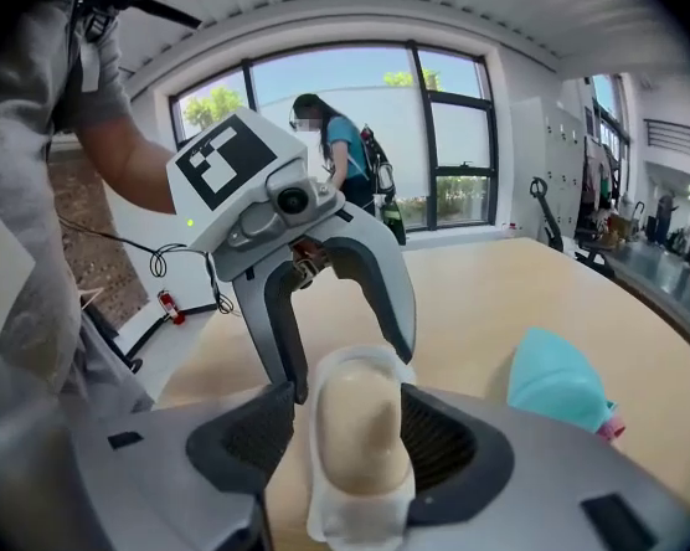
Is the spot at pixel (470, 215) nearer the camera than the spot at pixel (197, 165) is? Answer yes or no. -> No
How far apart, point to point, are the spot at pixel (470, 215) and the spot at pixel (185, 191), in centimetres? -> distance from the spot at pixel (470, 215) to the spot at pixel (185, 191) is roughly 278.9 centimetres
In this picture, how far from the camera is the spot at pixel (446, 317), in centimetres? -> The depth at the spot at pixel (446, 317) is 28.7 centimetres.
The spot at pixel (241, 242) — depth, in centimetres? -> From the viewpoint of this photo, the spot at pixel (241, 242) is 12.4 centimetres away.
